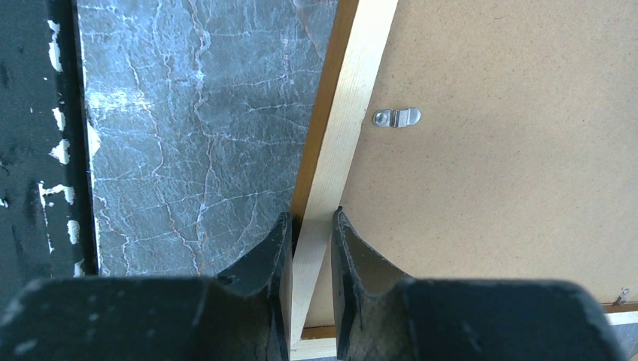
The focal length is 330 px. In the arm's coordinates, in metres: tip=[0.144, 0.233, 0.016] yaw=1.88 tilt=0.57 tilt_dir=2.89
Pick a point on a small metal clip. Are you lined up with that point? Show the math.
Small metal clip: pixel (393, 118)
Going straight down, the gripper lands at: (313, 218)
Gap right in the image ≈ 0.037 m
Gap up in the image ≈ 0.044 m
Image right, in the arm's axes = (cos(yaw), sin(yaw)) = (cos(1.88), sin(1.88)) = (-0.304, 0.953)
Image up, in the arm's axes = (-sin(yaw), cos(yaw)) = (-0.953, -0.304)
Move = gap right × image right + gap up × image up = 0.037 × (-0.304, 0.953) + 0.044 × (-0.953, -0.304) = (-0.053, 0.022) m
Goal = tip + move = (0.144, 0.233) + (-0.053, 0.022) = (0.091, 0.255) m
Distance to move = √((-0.053)² + 0.022²) = 0.057 m
Lined up (within 0.02 m)? 0.057 ≥ 0.02, so no
